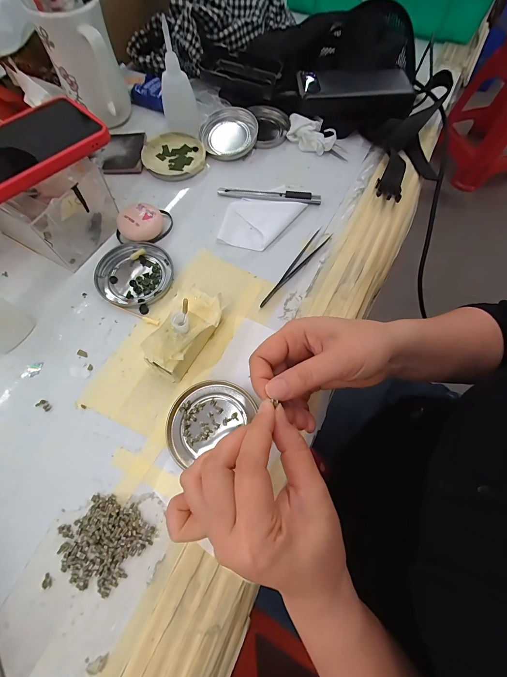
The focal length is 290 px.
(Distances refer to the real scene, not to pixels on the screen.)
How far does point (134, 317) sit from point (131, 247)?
0.088m

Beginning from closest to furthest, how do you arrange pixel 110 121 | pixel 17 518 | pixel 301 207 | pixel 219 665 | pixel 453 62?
pixel 219 665, pixel 17 518, pixel 301 207, pixel 110 121, pixel 453 62

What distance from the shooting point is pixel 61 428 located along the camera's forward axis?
0.255m

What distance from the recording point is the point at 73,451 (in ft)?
0.818

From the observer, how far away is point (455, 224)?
159.4 centimetres

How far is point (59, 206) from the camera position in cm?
26.5

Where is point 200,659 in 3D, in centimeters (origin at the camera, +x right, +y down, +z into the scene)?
(-3.6, 21.6, 19.6)

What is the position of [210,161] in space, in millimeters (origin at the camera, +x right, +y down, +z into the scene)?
(-57, -233, 383)

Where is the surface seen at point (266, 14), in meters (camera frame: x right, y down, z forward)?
(0.022, -0.536, 0.481)

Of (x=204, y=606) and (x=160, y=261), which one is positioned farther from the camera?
(x=160, y=261)

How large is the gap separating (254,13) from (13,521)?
0.700m

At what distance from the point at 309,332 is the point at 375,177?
271 mm

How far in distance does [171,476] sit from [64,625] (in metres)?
0.115

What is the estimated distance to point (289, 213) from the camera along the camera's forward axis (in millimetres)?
350

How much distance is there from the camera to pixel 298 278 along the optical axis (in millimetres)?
318

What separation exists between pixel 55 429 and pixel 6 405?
5.4 centimetres

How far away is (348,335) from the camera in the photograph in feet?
0.696

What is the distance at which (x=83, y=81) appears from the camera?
35.2 centimetres

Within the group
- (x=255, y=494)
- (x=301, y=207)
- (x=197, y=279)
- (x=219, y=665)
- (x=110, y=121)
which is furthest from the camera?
(x=110, y=121)

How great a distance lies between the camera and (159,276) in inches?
12.38

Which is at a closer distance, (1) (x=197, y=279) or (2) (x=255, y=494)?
(2) (x=255, y=494)

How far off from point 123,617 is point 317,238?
382 mm

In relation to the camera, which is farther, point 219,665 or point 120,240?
point 120,240
